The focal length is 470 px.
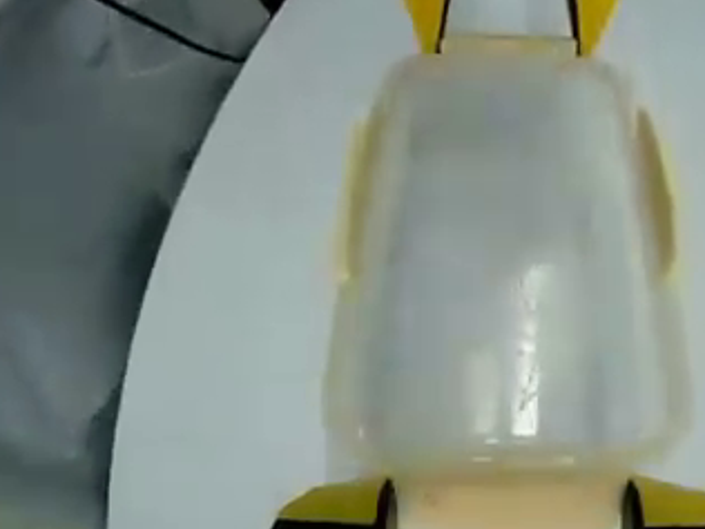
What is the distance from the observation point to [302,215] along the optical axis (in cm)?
28.2

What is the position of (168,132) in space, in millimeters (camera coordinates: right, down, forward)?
(-152, -100, 347)

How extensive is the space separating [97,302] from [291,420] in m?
0.176

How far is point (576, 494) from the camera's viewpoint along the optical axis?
0.335 feet

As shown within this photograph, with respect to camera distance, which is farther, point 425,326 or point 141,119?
point 141,119

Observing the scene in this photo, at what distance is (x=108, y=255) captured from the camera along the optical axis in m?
0.307

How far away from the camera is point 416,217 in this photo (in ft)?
0.704

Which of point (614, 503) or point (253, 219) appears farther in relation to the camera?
point (253, 219)

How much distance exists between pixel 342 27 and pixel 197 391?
304mm

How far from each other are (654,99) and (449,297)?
22.9 cm

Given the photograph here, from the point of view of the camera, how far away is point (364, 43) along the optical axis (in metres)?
0.355

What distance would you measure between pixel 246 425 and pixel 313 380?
43 millimetres

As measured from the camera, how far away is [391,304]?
0.662 ft

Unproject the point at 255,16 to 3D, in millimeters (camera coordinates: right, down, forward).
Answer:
(-107, -229, 402)

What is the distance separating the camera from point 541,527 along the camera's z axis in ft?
0.344

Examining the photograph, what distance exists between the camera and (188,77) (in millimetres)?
355

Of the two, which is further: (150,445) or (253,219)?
(253,219)

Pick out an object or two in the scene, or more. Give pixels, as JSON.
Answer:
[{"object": "container", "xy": [509, 268]}]
